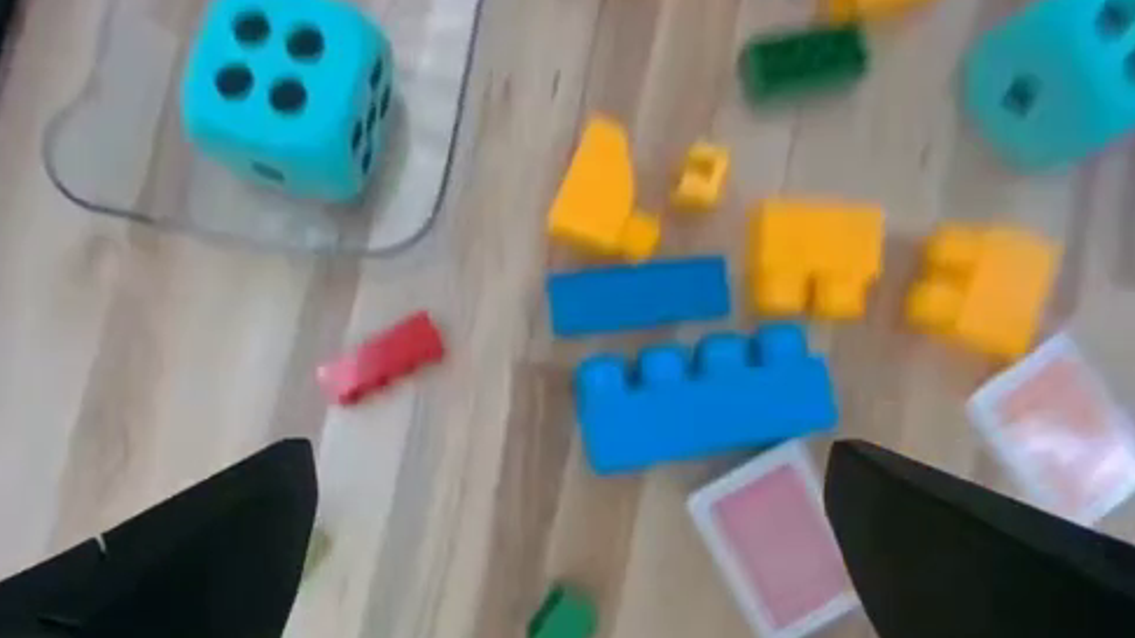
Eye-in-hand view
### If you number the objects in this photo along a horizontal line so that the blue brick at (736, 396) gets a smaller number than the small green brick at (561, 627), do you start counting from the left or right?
Right.

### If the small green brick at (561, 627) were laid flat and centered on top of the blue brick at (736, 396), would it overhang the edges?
No.

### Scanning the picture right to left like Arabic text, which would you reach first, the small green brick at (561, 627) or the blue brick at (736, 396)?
The blue brick.

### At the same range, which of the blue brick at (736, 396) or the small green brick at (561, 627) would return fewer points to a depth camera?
The small green brick.

